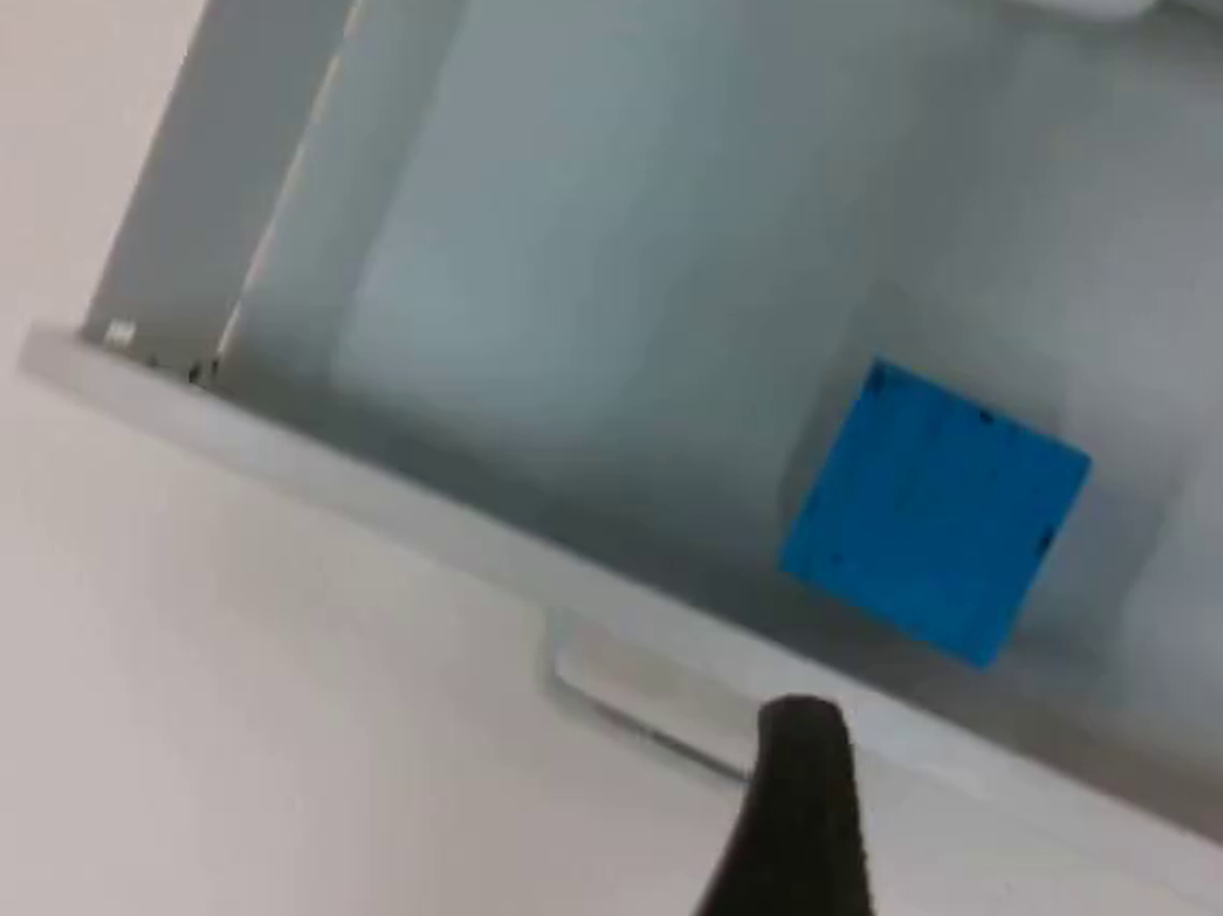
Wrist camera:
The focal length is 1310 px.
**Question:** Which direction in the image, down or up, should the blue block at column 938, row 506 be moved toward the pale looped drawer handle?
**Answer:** up

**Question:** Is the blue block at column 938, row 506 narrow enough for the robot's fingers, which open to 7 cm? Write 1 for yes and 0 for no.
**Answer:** 1

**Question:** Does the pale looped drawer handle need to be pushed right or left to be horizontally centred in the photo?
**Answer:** left

